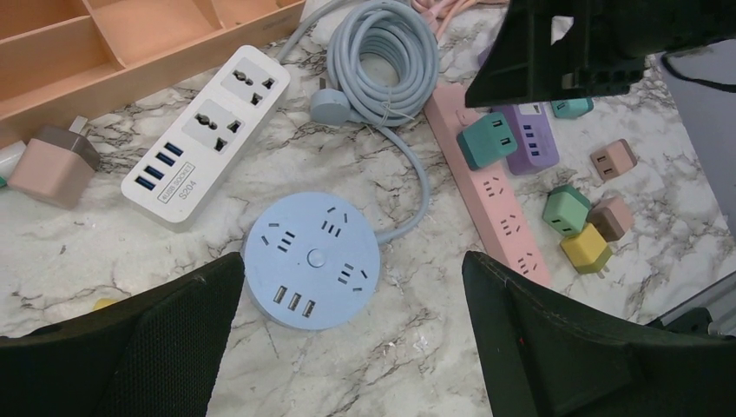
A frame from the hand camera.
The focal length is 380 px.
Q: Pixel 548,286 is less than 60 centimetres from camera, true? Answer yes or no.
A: yes
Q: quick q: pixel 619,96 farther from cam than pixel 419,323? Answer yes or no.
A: yes
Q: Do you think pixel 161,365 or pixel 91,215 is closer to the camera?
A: pixel 161,365
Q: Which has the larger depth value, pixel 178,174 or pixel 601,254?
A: pixel 601,254
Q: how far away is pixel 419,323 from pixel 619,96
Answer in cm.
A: 47.7 centimetres
